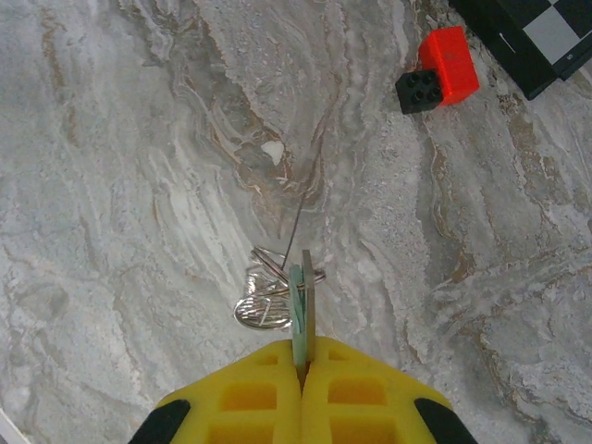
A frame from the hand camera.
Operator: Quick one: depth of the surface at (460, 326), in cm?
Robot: 32.0 cm
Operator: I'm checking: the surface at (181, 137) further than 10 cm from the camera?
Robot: Yes
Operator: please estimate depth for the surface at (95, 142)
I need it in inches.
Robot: 11.8 in
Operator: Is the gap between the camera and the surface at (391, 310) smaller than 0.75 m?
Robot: Yes
